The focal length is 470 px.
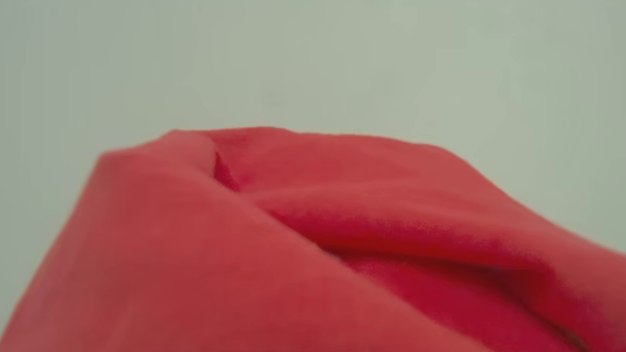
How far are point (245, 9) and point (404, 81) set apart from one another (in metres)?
0.170

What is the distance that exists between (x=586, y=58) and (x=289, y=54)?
0.376 meters

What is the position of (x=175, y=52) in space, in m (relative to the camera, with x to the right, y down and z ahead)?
(-0.113, -0.100, 0.428)

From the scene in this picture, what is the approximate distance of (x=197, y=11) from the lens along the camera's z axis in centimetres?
42.9

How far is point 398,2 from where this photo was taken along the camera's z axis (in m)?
0.493

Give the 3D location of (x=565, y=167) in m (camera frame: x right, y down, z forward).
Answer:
(0.321, -0.014, 0.563)

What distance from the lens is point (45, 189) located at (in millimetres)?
420

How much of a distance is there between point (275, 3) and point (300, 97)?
82 mm

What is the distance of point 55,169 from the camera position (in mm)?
420

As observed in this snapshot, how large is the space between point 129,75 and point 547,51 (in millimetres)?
454

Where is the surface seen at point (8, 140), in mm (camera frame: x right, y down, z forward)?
(-242, -26, 408)

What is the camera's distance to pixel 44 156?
1.364ft

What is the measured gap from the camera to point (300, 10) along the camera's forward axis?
45.6cm

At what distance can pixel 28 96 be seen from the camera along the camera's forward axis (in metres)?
0.407

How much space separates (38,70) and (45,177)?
8.5cm

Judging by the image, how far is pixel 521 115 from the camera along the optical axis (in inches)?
21.46

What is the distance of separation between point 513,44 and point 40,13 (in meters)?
0.458

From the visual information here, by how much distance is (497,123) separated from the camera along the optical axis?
21.11 inches
